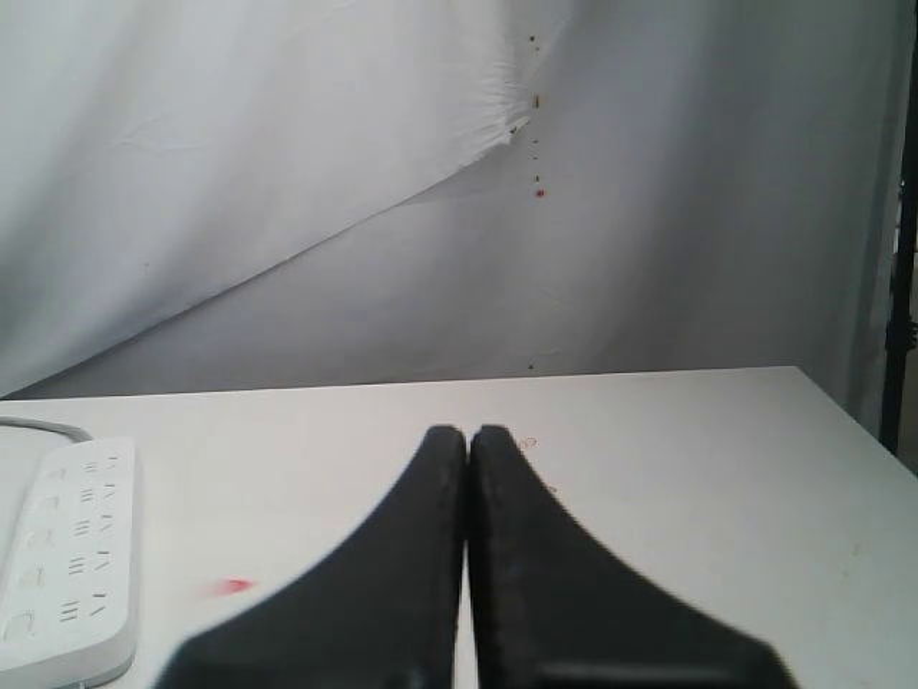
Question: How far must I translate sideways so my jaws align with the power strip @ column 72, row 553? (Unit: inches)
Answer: It's 9.4 in to the left.

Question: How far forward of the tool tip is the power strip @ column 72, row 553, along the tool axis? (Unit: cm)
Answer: 26.8 cm or so.

